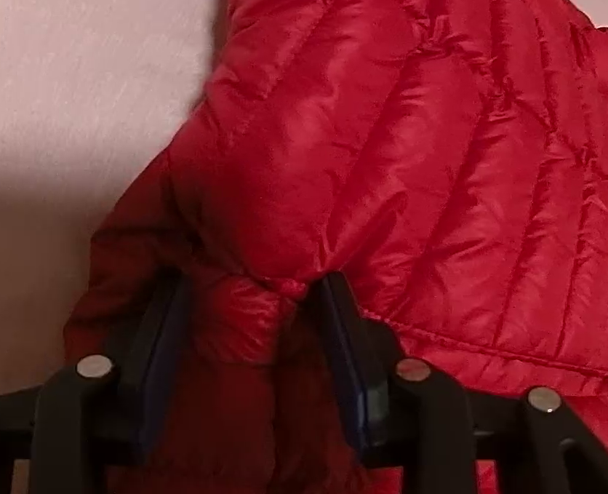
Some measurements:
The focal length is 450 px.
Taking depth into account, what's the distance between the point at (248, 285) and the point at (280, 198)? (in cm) The distance is about 2.1cm.
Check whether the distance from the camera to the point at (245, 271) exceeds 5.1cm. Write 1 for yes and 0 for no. 1
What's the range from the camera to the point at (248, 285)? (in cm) Approximately 10.2cm.
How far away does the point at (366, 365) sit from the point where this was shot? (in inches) About 3.2in.
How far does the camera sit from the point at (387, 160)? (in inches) It's roughly 4.3in from the lens.
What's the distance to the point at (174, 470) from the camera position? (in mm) 90mm from the camera.
